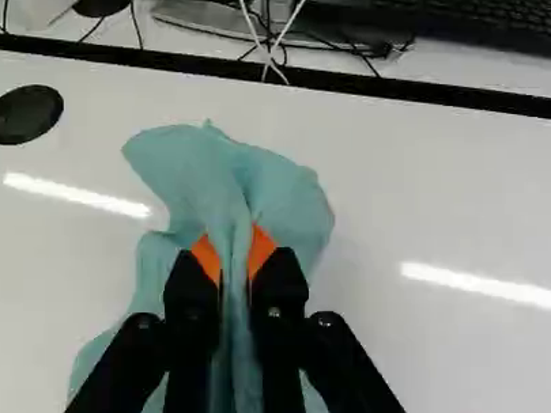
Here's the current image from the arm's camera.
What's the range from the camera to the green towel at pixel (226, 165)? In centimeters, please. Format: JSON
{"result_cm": 16.8}

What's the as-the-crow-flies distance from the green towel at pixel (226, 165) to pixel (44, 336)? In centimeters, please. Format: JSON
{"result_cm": 21.1}

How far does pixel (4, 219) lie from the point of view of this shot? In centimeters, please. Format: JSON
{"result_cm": 27.5}

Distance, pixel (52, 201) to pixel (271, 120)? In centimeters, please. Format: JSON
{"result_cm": 23.5}

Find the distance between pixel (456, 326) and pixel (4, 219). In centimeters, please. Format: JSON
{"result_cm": 39.7}

